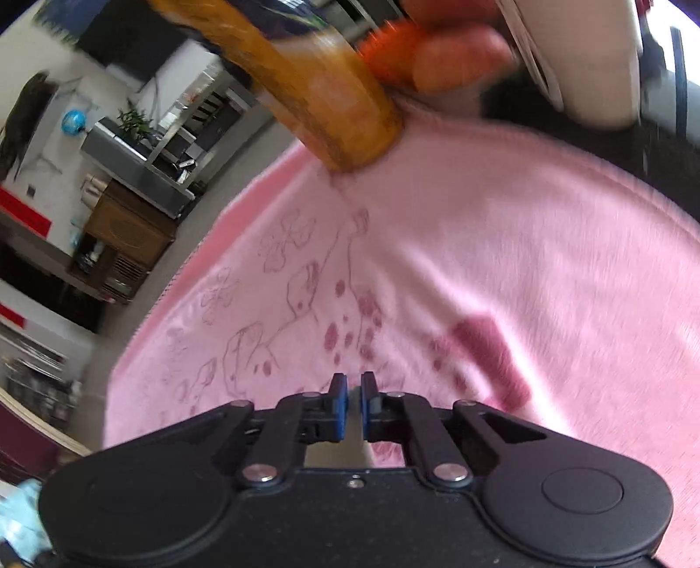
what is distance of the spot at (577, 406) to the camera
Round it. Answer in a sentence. The camera is 4 inches from the spot at (577, 406).
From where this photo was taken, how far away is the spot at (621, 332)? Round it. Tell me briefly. Around 4 inches.
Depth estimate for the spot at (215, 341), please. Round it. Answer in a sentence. I'd say 10 inches.
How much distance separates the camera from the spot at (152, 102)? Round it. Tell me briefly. Approximately 59 inches.
